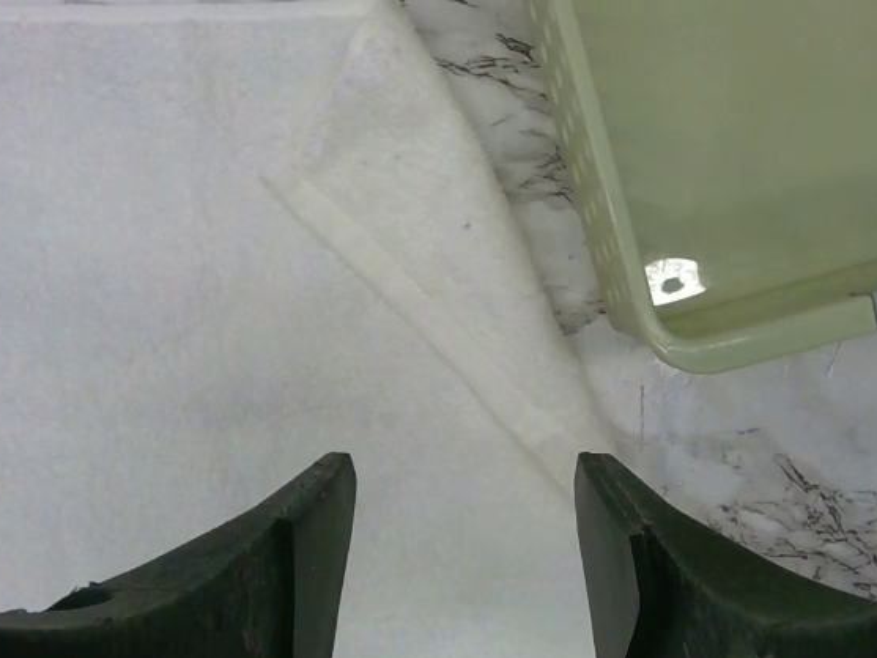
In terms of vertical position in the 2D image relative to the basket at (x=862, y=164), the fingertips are further down.
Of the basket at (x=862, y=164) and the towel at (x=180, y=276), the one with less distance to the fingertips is the towel.
